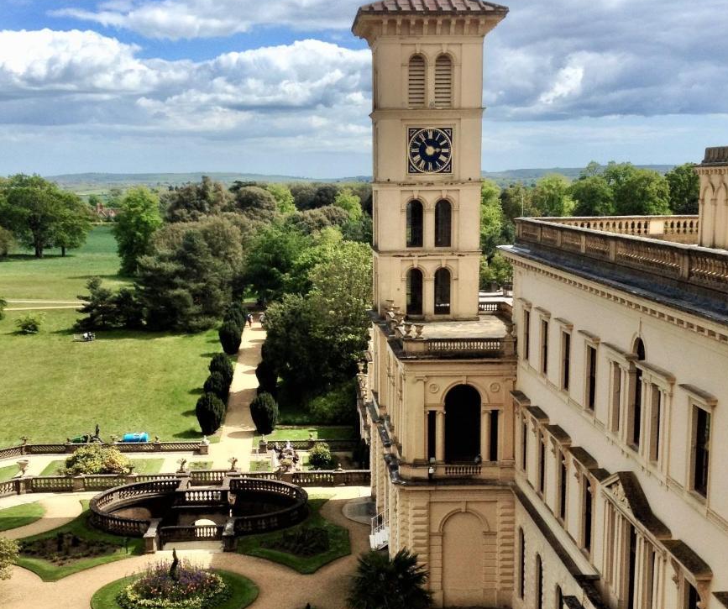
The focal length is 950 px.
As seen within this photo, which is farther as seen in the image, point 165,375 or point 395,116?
point 165,375

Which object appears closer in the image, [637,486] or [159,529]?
[637,486]

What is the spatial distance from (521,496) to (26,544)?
2258cm

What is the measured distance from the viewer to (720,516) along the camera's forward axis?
18086 millimetres

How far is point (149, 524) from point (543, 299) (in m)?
22.6

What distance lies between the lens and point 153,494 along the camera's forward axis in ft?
158

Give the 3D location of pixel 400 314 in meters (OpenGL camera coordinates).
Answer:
(1.51, -0.42, -39.92)

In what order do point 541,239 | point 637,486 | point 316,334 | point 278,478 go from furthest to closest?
point 316,334
point 278,478
point 541,239
point 637,486

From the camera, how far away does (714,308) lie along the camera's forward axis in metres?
18.3

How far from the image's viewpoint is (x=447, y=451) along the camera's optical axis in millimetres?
35688

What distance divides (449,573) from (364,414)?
19026 mm

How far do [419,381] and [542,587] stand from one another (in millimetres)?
8295

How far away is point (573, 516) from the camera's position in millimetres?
27133

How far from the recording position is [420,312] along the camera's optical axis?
42031mm

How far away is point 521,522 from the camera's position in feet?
111

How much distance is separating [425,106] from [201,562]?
21470mm

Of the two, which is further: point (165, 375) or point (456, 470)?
point (165, 375)

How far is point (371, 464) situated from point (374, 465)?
1419mm

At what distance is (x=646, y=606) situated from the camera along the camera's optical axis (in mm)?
21760

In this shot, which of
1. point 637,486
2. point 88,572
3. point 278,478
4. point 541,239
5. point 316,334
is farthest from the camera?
point 316,334

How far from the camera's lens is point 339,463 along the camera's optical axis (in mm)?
55718

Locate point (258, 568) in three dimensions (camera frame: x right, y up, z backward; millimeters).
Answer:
(-4433, -11045, -39634)

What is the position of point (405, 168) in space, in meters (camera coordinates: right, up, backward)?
(1.78, 5.78, -40.50)
